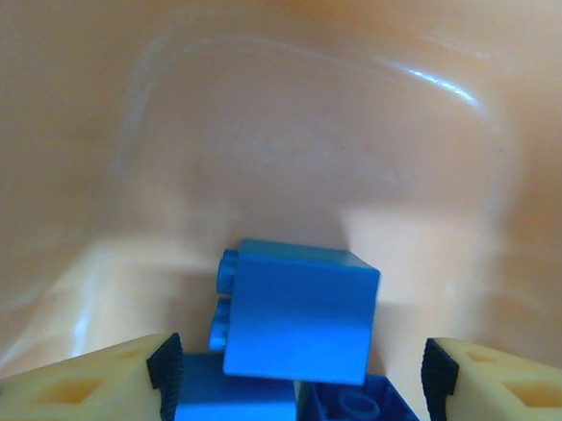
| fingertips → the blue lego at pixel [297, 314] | 1.0 cm |
